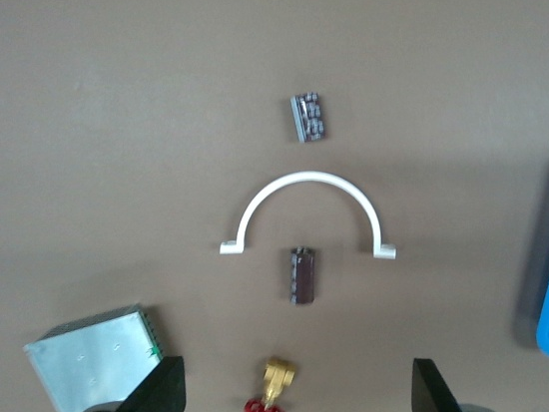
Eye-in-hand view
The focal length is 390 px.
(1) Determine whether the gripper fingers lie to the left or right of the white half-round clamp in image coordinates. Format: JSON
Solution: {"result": "left"}
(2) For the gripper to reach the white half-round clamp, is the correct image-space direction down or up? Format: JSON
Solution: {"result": "up"}
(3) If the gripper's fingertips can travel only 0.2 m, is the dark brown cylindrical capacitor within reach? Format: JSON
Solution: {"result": false}
